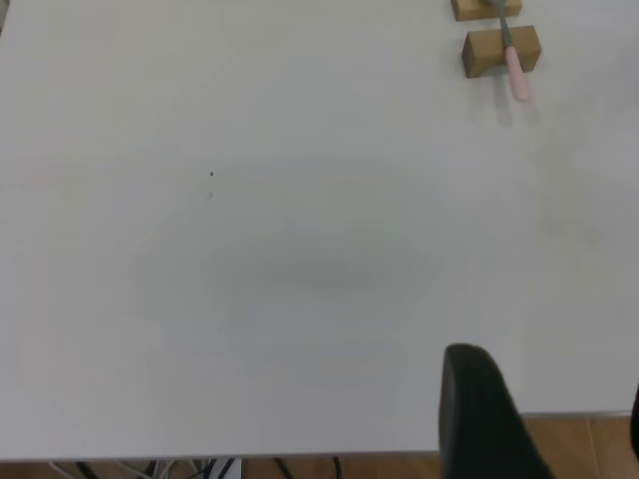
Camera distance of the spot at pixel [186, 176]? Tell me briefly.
54.3 cm from the camera.
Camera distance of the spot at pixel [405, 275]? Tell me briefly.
49.6 cm from the camera.
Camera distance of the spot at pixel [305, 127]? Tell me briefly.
56.3 cm from the camera.
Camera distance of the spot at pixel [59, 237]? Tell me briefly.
52.0 cm from the camera.
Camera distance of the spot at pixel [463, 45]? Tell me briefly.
59.7 cm from the camera.
